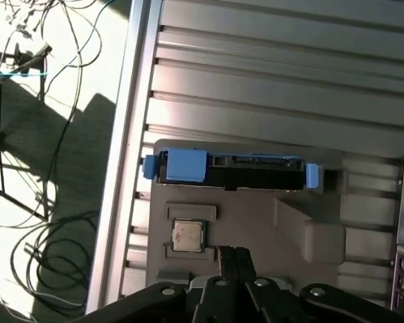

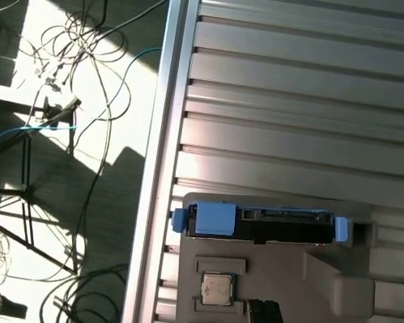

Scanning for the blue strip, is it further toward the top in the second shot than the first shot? no
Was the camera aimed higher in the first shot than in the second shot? no
